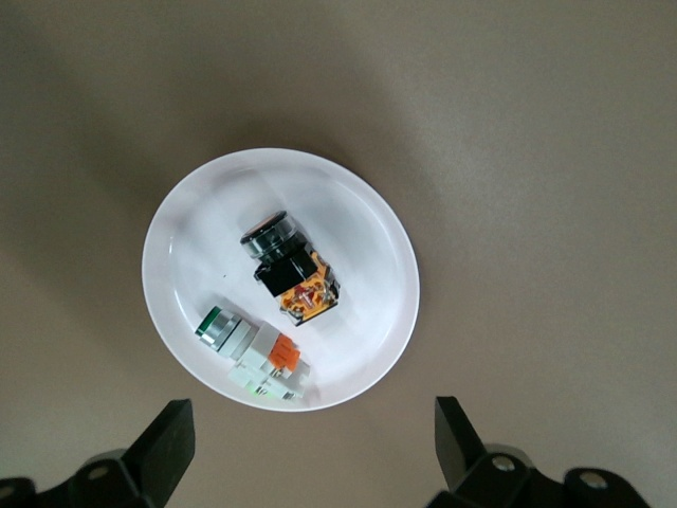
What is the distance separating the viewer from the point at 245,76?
248 mm

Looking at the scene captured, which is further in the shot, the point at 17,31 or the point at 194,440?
the point at 17,31

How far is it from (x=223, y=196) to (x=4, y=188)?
16.0cm

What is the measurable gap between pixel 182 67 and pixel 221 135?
4.6 centimetres

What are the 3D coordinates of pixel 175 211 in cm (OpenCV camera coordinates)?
(-10.8, -2.9, 26.5)

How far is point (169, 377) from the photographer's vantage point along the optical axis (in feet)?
1.048

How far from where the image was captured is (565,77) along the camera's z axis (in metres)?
0.232

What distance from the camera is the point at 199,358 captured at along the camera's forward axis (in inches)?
11.59

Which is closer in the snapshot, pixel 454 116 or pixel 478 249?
pixel 454 116

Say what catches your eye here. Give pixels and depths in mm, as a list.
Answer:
- switch (290, 270): 249 mm

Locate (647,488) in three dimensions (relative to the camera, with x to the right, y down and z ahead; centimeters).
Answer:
(23.3, 17.7, 30.9)

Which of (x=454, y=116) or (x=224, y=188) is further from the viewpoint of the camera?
(x=224, y=188)

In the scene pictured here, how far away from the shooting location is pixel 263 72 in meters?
0.246

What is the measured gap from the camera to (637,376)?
0.283 meters

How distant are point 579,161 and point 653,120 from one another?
44 millimetres

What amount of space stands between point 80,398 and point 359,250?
0.867 ft

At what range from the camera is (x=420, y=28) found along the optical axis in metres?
0.231

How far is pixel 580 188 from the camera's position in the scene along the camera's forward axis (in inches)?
9.82
